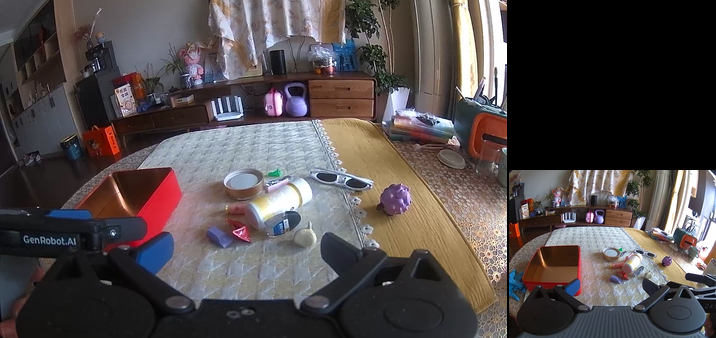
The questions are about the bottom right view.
Can you estimate how far the round gold tin at (x=611, y=254) is from the garlic bulb at (x=648, y=274), in centimeters? 17.8 centimeters
Can you estimate how far the purple toy at (x=667, y=261) is from the purple block at (x=615, y=279), in centimeters? 26.8 centimeters
Can you estimate how far the mug at (x=693, y=252) is from the wooden TV cabinet at (x=618, y=214), in centimeters? 144.5 centimeters
Can you estimate how far the point at (x=604, y=268) is from the point at (x=639, y=218), in centimeters? 162.1 centimeters
Can you estimate how far the point at (x=591, y=194) is from the point at (x=557, y=225), in centimeters? 90.4 centimeters
Can you estimate how far the point at (x=539, y=268) is from the point at (x=635, y=188), in centimeters? 188.1 centimeters
Which is at a greater distance from the camera, the garlic bulb at (x=648, y=274) or the purple toy at (x=667, y=261)? The purple toy
